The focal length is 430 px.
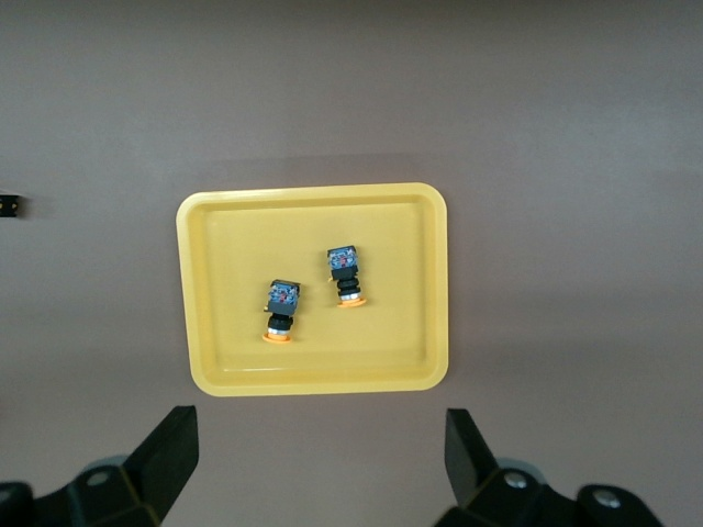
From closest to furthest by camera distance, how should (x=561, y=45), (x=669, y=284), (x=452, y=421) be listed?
(x=452, y=421) → (x=561, y=45) → (x=669, y=284)

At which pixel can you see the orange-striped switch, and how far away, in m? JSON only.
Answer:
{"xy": [10, 203], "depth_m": 0.540}

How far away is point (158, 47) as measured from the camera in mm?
528

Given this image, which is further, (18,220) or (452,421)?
(18,220)

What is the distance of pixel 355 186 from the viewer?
0.523 m

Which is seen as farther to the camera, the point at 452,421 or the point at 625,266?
the point at 625,266

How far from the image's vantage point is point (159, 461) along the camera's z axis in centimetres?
12.0

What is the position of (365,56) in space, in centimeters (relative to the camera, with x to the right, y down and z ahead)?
(1.4, -25.9, 52.5)

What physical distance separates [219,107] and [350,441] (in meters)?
0.480

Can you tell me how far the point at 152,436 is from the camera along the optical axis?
126 mm

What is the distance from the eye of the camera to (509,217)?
54.7 cm

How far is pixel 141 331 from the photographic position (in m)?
0.575

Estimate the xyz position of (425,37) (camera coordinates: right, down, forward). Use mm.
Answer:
(88, -281, 521)

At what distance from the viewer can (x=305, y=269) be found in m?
0.560

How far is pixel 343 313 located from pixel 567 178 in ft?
1.105

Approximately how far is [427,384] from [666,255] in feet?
1.161

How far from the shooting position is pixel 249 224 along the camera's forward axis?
0.553 meters

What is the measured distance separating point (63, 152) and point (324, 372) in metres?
0.447
